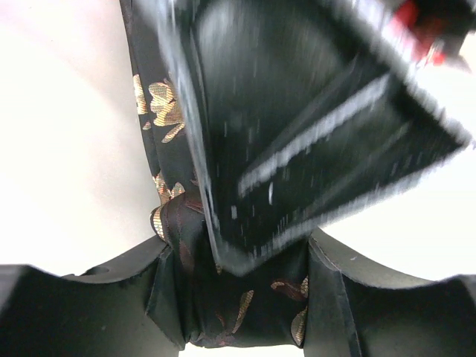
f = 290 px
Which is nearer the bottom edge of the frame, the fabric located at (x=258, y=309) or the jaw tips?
The fabric located at (x=258, y=309)
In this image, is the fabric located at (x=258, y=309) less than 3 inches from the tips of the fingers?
Yes
